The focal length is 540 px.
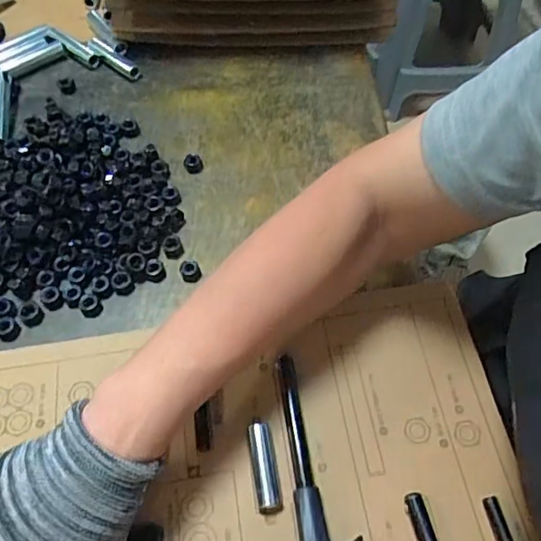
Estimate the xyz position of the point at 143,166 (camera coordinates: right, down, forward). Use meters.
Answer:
(-0.115, -0.094, 0.497)

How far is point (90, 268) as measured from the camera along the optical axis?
1.450 feet

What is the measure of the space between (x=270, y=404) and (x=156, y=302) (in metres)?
0.13

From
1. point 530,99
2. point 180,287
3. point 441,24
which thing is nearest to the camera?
point 530,99

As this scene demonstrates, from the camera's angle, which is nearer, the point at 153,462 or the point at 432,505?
the point at 153,462

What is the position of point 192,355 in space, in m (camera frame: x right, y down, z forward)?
(-0.043, 0.047, 0.303)

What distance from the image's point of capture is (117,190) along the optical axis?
1.561ft

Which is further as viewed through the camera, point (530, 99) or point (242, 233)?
point (242, 233)

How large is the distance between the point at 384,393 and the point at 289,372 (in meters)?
0.07

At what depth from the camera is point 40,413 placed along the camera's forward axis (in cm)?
38.4

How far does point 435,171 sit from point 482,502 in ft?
0.69

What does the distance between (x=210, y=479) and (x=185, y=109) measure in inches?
13.92

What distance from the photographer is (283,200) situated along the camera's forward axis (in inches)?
19.36

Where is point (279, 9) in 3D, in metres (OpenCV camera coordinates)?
(0.010, -0.270, 0.551)

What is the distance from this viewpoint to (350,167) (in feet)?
1.10

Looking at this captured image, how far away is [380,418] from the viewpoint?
37.6cm

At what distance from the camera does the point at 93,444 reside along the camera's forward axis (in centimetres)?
28.6

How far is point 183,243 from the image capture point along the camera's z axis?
463 mm

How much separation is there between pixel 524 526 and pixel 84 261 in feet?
1.19

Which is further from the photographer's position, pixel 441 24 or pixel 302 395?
pixel 441 24

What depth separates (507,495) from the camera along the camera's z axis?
34.6 centimetres

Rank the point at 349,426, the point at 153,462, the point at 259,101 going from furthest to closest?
the point at 259,101 → the point at 349,426 → the point at 153,462

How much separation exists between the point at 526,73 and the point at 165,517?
0.33 meters
